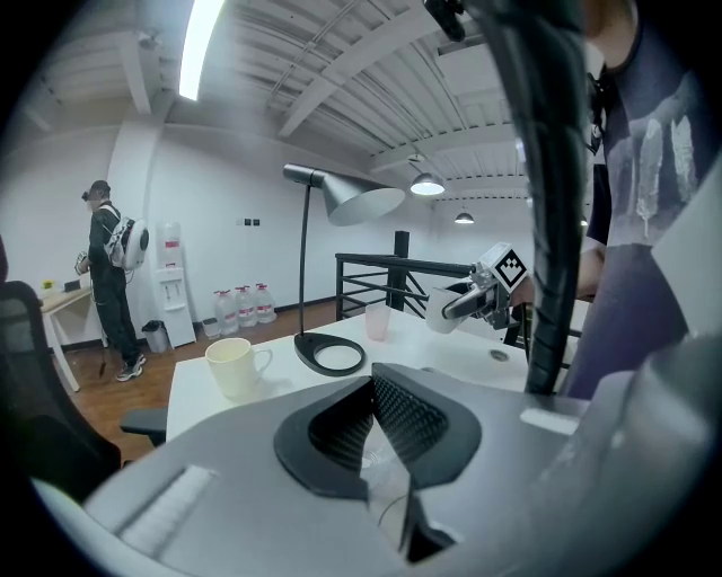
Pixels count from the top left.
Q: Say which is more distant from the camera: pixel (257, 302) or the white mug at (436, 321).
A: Pixel (257, 302)
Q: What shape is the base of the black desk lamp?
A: A rounded ring
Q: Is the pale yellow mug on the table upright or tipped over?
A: The pale yellow mug is standing upright.
Q: what is distance of pixel (254, 282) to the camera
A: 2.10 meters
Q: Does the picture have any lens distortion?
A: Yes, a strong fisheye effect
